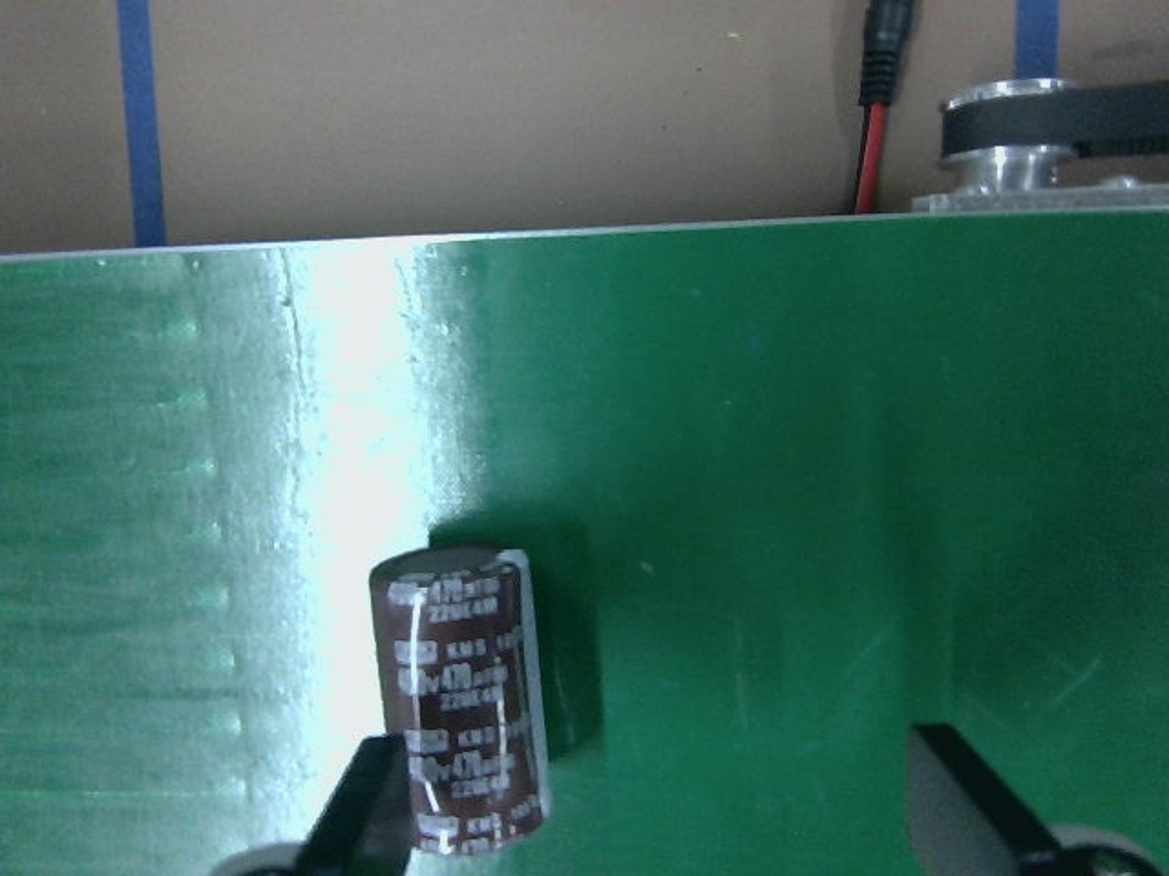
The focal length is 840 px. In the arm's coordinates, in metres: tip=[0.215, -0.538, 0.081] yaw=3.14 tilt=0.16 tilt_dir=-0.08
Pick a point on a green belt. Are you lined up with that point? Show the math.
Green belt: pixel (822, 457)
Spot straight below the gripper: (658, 723)
Gap right in the image ≈ 0.032 m
Gap up in the image ≈ 0.055 m
Image right, in the arm's axes = (cos(yaw), sin(yaw)) = (cos(3.14), sin(3.14)) = (-1.000, 0.002)
Image up, in the arm's axes = (-sin(yaw), cos(yaw)) = (-0.002, -1.000)
Move = gap right × image right + gap up × image up = 0.032 × (-1.000, 0.002) + 0.055 × (-0.002, -1.000) = (-0.032, -0.055) m
Goal = tip + move = (0.215, -0.538) + (-0.032, -0.055) = (0.183, -0.593) m
Length of the move = √((-0.032)² + (-0.055)²) = 0.064 m
Lined up (within 0.02 m)? 0.064 ≥ 0.02, so no
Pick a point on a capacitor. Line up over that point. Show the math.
Capacitor: pixel (457, 703)
Spot straight below the gripper: (658, 723)
Gap right in the image ≈ -0.035 m
Gap up in the image ≈ 0.012 m
Image right, in the arm's axes = (cos(yaw), sin(yaw)) = (cos(3.14), sin(3.14)) = (-1.000, 0.002)
Image up, in the arm's axes = (-sin(yaw), cos(yaw)) = (-0.002, -1.000)
Move = gap right × image right + gap up × image up = -0.035 × (-1.000, 0.002) + 0.012 × (-0.002, -1.000) = (0.035, -0.012) m
Goal = tip + move = (0.215, -0.538) + (0.035, -0.012) = (0.250, -0.550) m
Length of the move = √(0.035² + (-0.012)²) = 0.037 m
Lined up already (within 0.02 m)? 0.037 ≥ 0.02, so no
